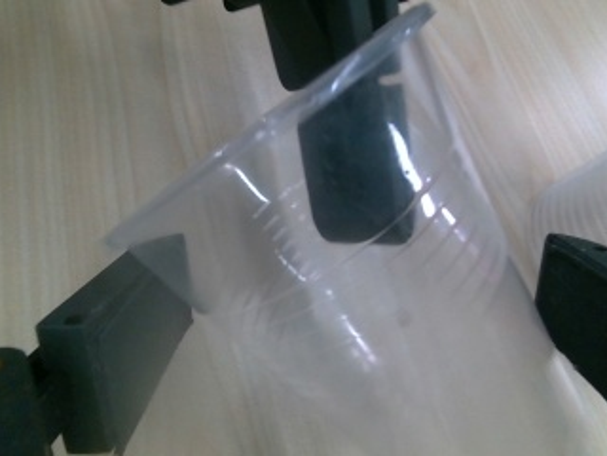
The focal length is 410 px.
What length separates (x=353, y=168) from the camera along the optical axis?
0.095m

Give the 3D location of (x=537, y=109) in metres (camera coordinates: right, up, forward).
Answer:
(0.133, 0.067, 0.226)

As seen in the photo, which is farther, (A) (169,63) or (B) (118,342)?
(A) (169,63)

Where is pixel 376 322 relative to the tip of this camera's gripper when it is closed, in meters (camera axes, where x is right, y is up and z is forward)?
(0.012, -0.026, 0.039)

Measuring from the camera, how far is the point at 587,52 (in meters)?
0.260

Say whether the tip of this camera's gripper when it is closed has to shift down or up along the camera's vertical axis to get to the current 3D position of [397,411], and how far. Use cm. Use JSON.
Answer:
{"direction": "down", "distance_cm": 5.2}

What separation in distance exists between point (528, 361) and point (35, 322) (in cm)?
17.9

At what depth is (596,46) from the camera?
0.266 m

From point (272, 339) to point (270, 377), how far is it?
0.046ft

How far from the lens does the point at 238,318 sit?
13.9 centimetres

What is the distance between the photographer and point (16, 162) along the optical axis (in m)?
0.148

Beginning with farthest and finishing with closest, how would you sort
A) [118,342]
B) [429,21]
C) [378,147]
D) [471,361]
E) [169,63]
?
[429,21], [169,63], [471,361], [378,147], [118,342]

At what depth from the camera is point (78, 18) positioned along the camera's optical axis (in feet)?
0.582

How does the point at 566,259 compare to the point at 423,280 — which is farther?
the point at 423,280

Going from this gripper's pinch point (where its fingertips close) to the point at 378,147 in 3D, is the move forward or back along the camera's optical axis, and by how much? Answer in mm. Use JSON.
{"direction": "back", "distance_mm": 20}

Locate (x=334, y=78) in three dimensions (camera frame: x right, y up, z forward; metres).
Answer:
(0.006, 0.030, 0.083)

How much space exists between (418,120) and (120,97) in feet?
0.434

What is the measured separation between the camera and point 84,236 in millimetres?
143

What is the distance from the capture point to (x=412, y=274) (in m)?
0.165

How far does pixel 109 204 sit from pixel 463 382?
145 millimetres

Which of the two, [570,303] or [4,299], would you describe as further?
[4,299]

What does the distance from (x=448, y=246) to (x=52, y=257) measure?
0.149 metres

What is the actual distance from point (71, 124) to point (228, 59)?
71mm

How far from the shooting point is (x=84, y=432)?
0.219ft

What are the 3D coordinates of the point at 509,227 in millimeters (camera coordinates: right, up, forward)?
(96, 0, 187)

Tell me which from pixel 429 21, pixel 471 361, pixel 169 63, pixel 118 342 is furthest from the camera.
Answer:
pixel 429 21

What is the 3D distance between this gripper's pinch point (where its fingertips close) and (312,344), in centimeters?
4.2
